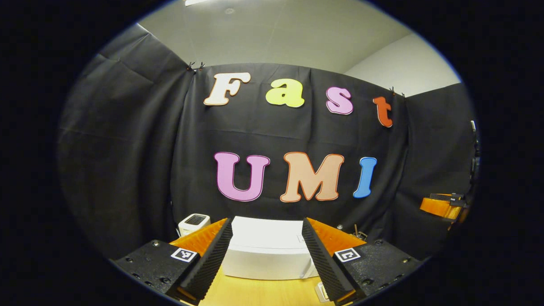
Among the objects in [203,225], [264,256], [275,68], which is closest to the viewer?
[264,256]

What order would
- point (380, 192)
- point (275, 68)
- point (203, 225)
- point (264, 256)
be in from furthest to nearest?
point (275, 68) → point (380, 192) → point (203, 225) → point (264, 256)

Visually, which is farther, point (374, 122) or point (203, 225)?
point (374, 122)

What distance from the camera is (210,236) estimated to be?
0.095 meters

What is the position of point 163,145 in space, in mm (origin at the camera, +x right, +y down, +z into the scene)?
(-623, -53, 650)

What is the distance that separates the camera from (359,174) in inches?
28.44

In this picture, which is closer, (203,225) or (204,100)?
(203,225)

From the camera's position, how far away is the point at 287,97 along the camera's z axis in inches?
30.54

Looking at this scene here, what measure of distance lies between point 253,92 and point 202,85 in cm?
39.3

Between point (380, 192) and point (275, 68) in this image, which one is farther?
point (275, 68)

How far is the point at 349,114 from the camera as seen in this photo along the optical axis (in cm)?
76.2

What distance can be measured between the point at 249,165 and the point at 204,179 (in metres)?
0.284

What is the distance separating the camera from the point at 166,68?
53.2cm

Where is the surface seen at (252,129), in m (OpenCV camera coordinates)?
(-0.104, -0.142, 0.745)

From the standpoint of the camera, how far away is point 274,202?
0.705m

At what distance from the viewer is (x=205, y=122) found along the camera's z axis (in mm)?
772

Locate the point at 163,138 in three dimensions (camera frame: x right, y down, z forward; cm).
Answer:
(-62.4, -10.3, 64.8)

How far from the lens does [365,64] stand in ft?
3.505

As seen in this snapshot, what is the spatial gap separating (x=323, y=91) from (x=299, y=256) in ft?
3.175

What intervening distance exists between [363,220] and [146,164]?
1.359m

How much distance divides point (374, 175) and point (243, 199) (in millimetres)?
804

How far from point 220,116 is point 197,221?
2.206 feet

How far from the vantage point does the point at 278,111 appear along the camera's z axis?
0.765m
